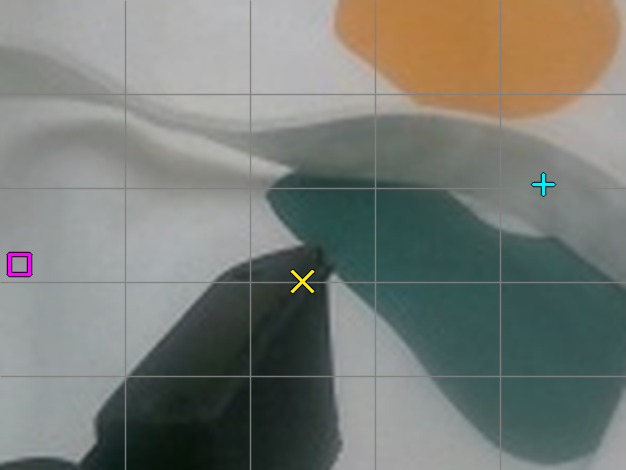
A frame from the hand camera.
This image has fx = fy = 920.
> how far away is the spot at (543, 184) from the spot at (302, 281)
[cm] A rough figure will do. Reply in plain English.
Close to 14cm.
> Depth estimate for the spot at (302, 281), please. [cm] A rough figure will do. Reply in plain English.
It's roughly 9cm from the lens.
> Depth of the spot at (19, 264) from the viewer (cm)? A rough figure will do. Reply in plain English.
Looks like 25cm.
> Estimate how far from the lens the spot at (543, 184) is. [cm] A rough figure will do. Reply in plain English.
22cm, roughly.
